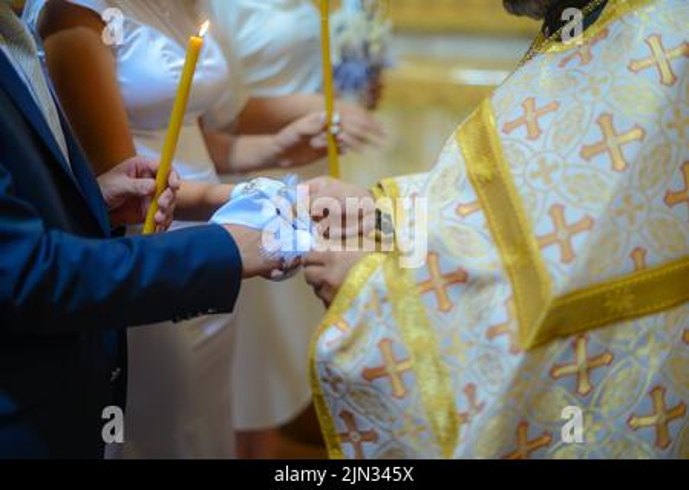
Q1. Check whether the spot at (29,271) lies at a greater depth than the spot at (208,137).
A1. no

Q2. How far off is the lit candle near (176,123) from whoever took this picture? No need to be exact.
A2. That's 1.6 metres.

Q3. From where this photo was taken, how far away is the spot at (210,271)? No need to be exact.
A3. Estimated at 1.6 metres.

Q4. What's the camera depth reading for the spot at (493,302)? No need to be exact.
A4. Depth: 1.6 metres.

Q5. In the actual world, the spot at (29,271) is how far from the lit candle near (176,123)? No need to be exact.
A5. approx 0.3 metres

